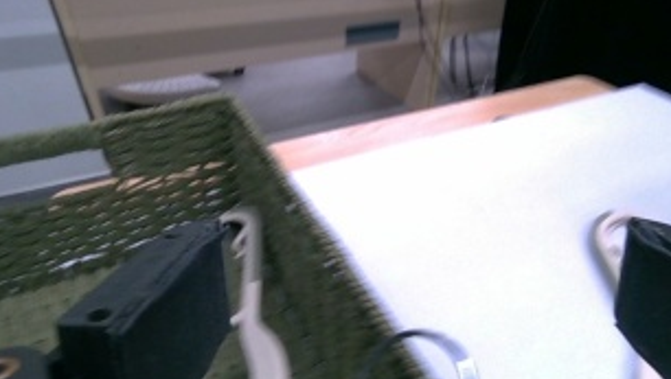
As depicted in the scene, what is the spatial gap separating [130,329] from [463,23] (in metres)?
1.86

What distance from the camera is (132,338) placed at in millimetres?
63

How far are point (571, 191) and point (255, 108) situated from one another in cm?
163.1

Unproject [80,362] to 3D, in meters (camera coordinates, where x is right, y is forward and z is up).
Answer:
(-0.033, 0.062, -0.022)

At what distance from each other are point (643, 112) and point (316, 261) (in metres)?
0.59

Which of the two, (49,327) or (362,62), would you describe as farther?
(362,62)

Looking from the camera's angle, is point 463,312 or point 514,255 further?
point 514,255

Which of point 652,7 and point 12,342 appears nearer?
point 12,342

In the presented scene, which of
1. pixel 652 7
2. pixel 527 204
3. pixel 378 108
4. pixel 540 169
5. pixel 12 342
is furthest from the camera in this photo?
pixel 378 108

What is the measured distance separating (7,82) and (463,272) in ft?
4.23

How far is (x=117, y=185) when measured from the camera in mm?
356

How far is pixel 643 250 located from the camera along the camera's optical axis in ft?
0.26

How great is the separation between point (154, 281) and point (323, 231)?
161 millimetres

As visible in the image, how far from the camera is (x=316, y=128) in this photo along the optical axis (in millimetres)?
1827

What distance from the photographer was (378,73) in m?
2.14

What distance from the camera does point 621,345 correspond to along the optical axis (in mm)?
314

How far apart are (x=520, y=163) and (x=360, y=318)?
1.222 ft

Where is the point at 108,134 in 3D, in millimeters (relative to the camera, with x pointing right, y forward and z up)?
(-152, 334, 36)

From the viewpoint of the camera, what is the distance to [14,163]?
0.32m

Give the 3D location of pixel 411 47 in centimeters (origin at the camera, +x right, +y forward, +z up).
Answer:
(29.6, 184.9, 54.9)

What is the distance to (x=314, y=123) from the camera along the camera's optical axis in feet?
6.12

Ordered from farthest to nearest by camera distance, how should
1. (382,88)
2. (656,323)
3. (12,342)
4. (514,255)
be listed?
(382,88) > (514,255) > (12,342) > (656,323)

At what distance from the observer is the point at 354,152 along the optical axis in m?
0.56
